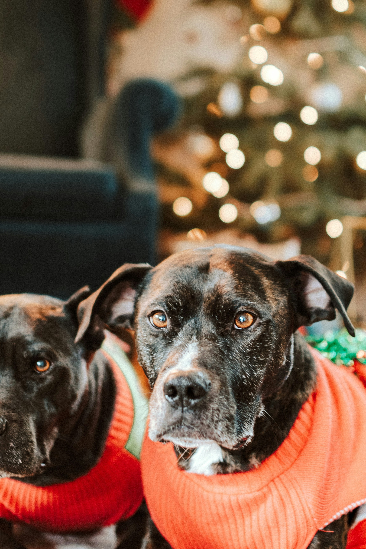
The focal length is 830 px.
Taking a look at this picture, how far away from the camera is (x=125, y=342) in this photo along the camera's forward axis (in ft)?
6.49

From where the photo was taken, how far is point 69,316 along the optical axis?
5.07ft

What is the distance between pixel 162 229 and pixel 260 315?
3.29 m

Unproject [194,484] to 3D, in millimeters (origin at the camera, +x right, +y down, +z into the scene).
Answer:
(18, 325, 1356)

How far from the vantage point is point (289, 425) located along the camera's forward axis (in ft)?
4.46

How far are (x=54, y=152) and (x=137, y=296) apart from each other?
2.29 meters

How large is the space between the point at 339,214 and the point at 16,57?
168 centimetres

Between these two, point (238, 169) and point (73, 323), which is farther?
point (238, 169)

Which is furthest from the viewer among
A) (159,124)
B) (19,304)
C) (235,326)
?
(159,124)

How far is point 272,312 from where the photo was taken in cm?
130

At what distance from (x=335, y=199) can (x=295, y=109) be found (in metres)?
0.53

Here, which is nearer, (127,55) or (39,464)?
(39,464)

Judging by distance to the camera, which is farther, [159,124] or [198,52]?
[198,52]

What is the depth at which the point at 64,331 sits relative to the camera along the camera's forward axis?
1.51 metres

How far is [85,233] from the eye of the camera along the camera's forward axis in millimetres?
2686

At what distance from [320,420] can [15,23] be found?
2.77 meters

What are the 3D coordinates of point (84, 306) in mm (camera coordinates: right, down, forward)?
(-172, 54, 1461)

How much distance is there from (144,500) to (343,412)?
42 centimetres

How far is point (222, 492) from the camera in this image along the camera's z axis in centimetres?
134

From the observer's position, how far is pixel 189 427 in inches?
47.1

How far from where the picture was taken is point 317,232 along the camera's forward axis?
4.22 m

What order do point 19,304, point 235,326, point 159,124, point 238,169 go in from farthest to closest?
point 238,169 → point 159,124 → point 19,304 → point 235,326

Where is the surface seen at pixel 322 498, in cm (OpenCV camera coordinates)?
(21, 34, 132)
